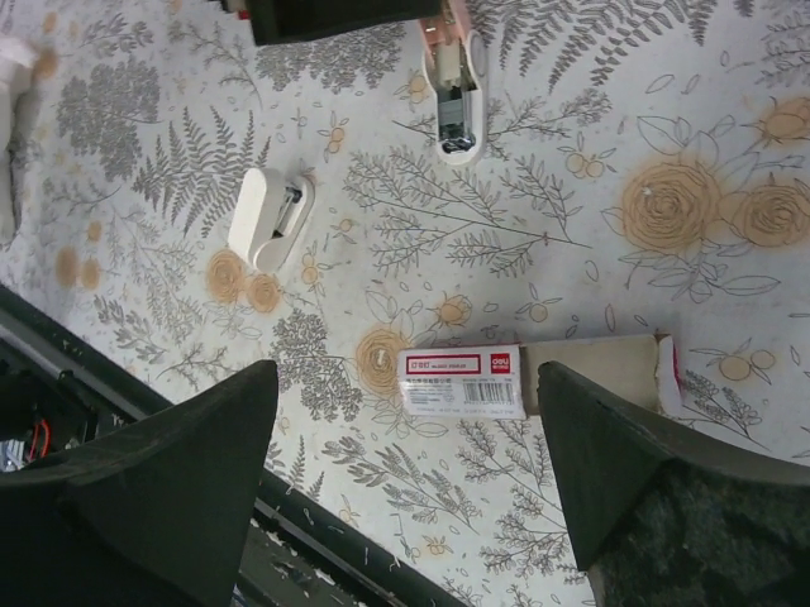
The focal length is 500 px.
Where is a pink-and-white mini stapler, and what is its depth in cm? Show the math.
Pixel: (453, 60)
Edges: (429, 84), (485, 80)
Span in the image = √((485 − 429)² + (84 − 80)²) = 56 px
Physical span ≈ 2.9 cm
Depth = focal length × physical span / span in the image = 500 × 2.9 / 56 = 25.9 cm
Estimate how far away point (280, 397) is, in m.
0.339
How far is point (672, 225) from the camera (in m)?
0.226
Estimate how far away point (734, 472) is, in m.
0.066
